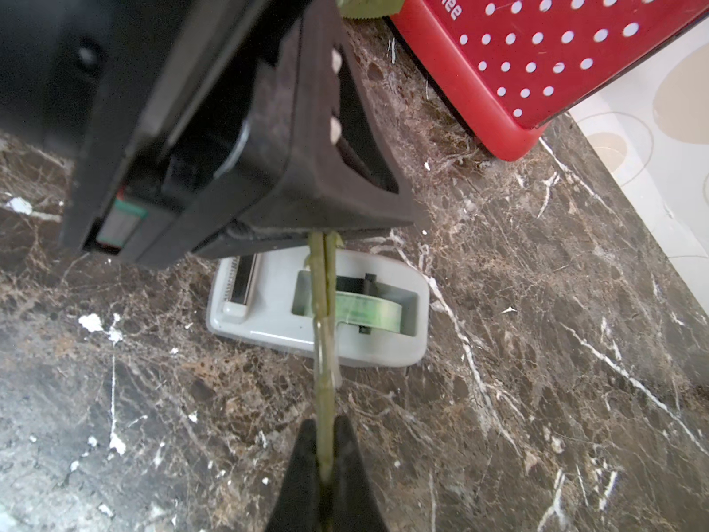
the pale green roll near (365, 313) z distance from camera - 5.6 in
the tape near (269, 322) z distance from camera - 5.4 in
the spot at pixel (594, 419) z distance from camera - 11.6 in
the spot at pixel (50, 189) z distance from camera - 5.4 in
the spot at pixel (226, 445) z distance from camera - 6.1 in
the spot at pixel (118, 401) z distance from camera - 5.3 in
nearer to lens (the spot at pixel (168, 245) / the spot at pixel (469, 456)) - the spot at pixel (168, 245)
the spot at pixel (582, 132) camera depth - 15.6 in
